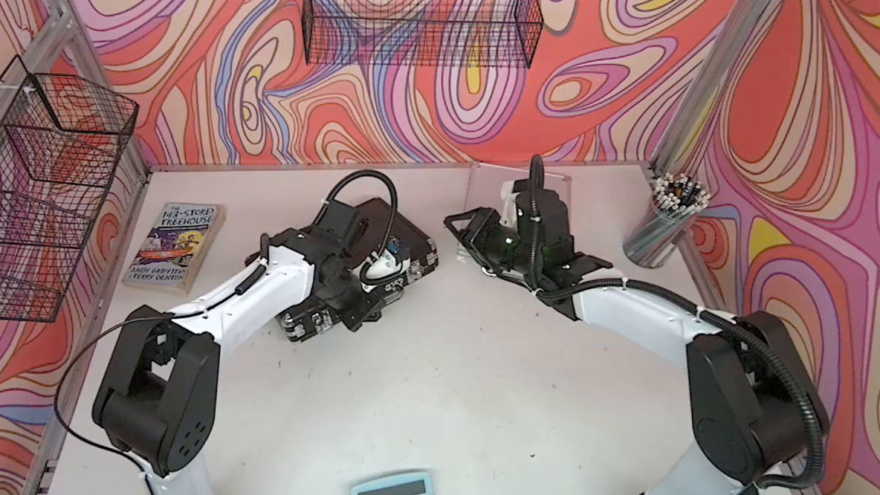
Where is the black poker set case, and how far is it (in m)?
(397, 250), 0.808 m
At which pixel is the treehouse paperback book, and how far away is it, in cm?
(178, 243), 105.4 cm
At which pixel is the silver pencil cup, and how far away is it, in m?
(676, 200), 0.929 m
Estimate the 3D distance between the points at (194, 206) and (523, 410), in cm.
73.2
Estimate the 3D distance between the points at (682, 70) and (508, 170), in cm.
38.7
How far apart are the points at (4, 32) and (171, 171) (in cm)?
46.7
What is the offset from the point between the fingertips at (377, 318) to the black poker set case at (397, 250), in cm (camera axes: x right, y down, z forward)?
2.9, -11.5, -8.2
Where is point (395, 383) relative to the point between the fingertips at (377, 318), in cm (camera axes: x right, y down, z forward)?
3.0, 11.3, 2.2
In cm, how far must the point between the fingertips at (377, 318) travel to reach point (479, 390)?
20.9
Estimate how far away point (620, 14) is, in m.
1.00
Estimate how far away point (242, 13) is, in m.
0.98
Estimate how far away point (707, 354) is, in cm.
47.6
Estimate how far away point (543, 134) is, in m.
1.20
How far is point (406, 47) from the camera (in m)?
1.05
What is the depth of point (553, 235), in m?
0.70
